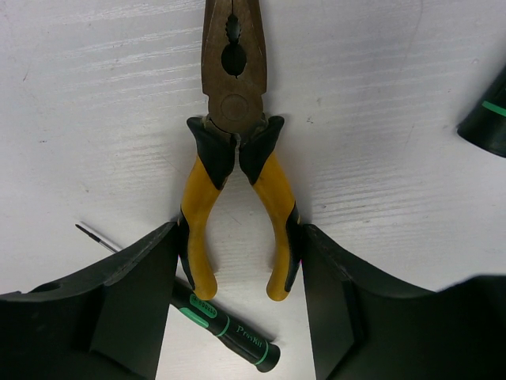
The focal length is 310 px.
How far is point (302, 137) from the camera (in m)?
0.120
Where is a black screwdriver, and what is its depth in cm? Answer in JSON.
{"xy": [247, 342], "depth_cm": 18.6}
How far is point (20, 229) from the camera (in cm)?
14.8
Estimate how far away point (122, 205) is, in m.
0.140
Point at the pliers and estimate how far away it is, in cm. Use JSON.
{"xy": [234, 62], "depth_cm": 9.7}
